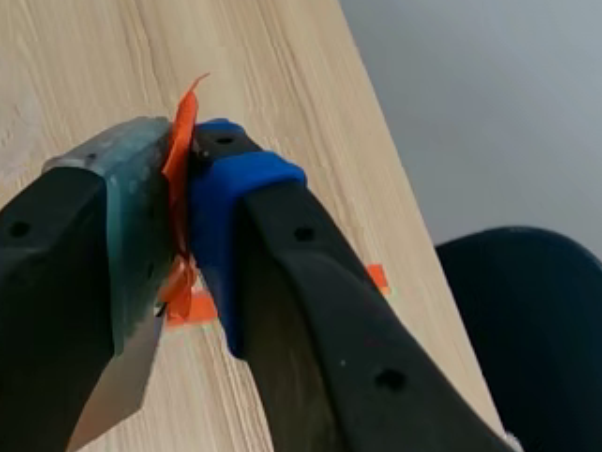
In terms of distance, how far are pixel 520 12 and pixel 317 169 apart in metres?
0.560

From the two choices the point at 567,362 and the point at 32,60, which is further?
the point at 567,362

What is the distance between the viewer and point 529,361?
0.631 m

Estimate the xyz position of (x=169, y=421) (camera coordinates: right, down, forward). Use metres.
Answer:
(-0.081, 0.118, 0.462)

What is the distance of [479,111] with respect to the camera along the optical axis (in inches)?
46.70

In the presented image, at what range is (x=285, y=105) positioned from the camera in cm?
61.1

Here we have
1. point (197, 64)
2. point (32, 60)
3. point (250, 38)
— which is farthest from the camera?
point (250, 38)

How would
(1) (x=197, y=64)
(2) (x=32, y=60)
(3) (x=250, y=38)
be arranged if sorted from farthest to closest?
(3) (x=250, y=38)
(1) (x=197, y=64)
(2) (x=32, y=60)

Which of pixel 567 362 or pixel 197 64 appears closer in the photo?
pixel 197 64

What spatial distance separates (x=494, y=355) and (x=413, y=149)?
0.698 m

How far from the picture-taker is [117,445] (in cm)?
44.0

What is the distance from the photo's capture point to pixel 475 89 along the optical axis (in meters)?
1.148

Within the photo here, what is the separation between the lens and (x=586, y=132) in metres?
1.166

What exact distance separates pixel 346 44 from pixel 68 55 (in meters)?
0.273

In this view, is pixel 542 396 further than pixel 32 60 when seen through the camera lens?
Yes

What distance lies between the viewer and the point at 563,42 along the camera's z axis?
103.4cm

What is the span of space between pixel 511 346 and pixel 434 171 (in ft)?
2.379

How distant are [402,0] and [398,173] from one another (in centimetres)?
48.0

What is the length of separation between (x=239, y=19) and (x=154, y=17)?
3.19 inches

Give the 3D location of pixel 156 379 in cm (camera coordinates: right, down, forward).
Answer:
(-9.0, 9.5, 46.7)

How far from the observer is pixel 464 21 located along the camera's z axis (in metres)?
1.044

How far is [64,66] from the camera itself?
0.509 m

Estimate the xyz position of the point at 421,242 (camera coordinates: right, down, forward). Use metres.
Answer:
(0.100, 0.013, 0.636)
